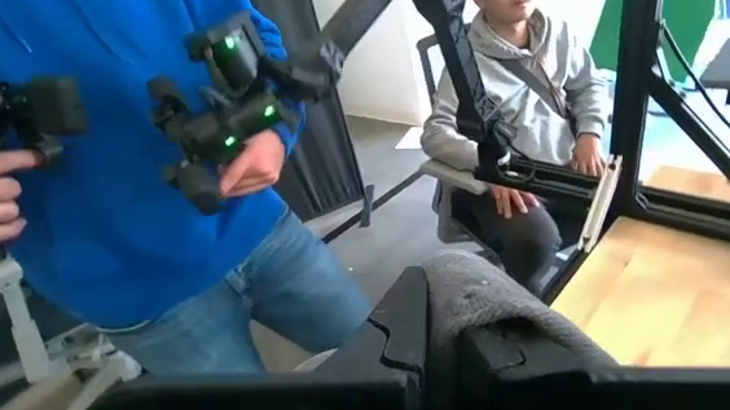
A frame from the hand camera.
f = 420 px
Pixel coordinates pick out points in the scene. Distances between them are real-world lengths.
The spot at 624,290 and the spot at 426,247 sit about one hundred fifty-seven centimetres from each other.
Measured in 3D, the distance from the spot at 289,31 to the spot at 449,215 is one hundred fifteen centimetres.
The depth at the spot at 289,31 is one hundred ninety-four centimetres.
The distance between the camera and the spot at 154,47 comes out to forty-nine centimetres.
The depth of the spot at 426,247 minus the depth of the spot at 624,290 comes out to one hundred fifty-seven centimetres.
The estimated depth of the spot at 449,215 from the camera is one hundred forty-eight centimetres.
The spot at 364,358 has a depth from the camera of six centimetres.
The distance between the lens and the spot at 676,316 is forty-eight centimetres.
